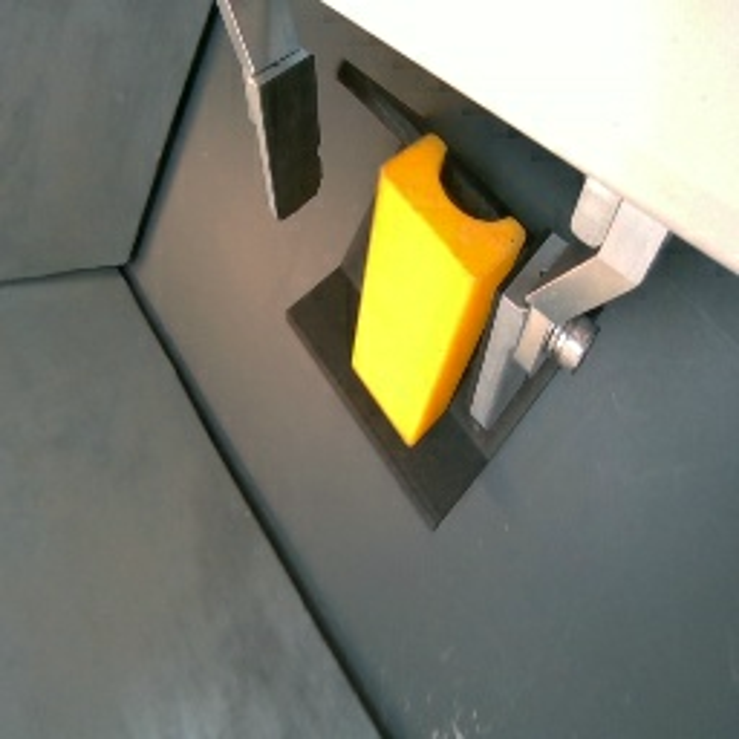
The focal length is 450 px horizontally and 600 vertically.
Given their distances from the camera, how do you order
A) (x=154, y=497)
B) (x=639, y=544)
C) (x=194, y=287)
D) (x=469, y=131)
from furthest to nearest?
(x=194, y=287), (x=154, y=497), (x=469, y=131), (x=639, y=544)

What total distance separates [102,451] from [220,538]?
107 millimetres

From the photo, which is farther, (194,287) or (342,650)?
(194,287)

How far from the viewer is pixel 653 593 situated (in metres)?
0.20

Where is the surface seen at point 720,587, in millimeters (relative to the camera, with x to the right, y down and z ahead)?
(152, 69, 189)

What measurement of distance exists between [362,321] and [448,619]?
5.56 inches

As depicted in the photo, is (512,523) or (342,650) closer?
(512,523)

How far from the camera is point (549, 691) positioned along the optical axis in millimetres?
231

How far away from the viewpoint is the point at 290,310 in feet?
0.83

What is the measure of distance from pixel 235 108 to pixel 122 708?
1.000 ft

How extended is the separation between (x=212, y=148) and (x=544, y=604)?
0.31 m

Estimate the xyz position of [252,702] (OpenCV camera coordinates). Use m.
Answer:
(-0.069, 0.159, 0.283)

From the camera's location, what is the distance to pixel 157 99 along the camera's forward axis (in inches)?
12.82

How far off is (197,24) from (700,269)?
0.32 metres

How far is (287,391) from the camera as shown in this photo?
1.009 ft

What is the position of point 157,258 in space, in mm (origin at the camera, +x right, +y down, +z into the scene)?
(-168, -69, 369)

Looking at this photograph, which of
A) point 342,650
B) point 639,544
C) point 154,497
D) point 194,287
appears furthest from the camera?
point 194,287

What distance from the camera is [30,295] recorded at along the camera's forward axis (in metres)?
0.38

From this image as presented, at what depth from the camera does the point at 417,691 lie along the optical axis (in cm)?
27.4

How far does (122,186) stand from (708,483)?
0.40 m

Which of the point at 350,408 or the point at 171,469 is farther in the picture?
the point at 171,469

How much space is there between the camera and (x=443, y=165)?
17.8cm

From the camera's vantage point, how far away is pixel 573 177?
205 mm
